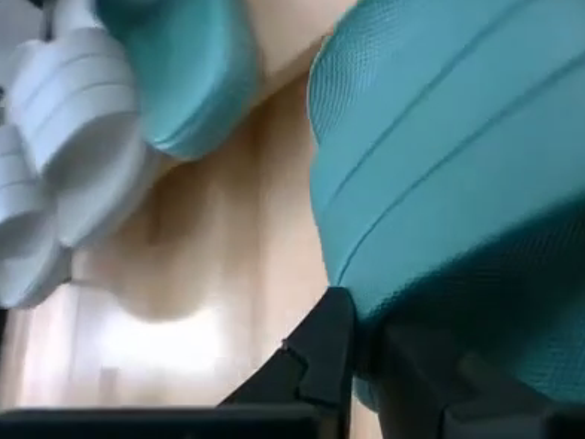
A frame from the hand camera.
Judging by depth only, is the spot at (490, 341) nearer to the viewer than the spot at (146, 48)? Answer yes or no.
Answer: Yes.
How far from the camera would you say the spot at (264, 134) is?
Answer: 351 millimetres.
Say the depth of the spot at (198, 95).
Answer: 272 millimetres.
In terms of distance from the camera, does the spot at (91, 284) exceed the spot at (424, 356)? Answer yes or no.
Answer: Yes.
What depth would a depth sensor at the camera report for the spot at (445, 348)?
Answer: 73 millimetres.
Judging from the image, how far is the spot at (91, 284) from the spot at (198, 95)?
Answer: 248 millimetres.
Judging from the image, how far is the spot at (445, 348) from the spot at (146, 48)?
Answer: 320 millimetres.
